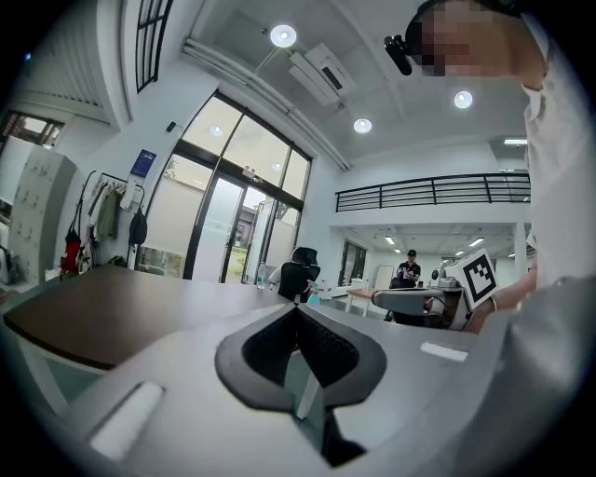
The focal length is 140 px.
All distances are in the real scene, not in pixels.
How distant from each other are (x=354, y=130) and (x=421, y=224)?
353.8 cm

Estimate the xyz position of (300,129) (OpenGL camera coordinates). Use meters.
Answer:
(0.077, 3.095, -3.554)

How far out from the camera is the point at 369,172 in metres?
4.219

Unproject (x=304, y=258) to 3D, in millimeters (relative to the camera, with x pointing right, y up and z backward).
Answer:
(81, -294, -1791)

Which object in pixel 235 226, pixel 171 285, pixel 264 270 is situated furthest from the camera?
pixel 235 226

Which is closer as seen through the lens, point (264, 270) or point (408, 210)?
point (264, 270)

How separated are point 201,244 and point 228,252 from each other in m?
0.563

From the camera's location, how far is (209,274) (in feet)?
8.127

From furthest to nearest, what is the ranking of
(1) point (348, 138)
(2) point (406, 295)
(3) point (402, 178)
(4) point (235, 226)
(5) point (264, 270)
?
(1) point (348, 138)
(3) point (402, 178)
(4) point (235, 226)
(5) point (264, 270)
(2) point (406, 295)

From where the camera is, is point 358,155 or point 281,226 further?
point 358,155

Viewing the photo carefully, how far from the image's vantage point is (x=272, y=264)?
3.490 m

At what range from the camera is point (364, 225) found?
400.2 centimetres

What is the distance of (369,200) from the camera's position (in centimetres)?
400.9

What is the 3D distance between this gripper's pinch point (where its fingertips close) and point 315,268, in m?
1.658

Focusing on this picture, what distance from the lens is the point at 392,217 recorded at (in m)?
3.357

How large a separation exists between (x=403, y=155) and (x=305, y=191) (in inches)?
132.52

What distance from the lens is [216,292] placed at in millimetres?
745

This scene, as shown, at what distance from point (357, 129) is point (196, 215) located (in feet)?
15.177

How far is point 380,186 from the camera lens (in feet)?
12.440

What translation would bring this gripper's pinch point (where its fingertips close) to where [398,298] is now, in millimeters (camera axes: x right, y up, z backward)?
(145, -43, -68)

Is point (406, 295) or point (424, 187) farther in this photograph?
point (424, 187)

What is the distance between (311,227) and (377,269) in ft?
18.555

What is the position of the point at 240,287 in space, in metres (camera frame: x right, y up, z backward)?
(-0.423, -0.385, -0.970)

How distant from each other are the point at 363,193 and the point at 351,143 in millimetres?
1907

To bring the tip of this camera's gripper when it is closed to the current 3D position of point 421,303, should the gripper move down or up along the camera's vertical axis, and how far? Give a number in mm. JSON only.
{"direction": "down", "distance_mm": 44}

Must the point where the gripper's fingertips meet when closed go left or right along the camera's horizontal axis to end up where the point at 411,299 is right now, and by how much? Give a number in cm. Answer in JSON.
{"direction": "right", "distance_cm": 16.0}

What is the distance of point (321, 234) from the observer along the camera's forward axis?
439.7 cm
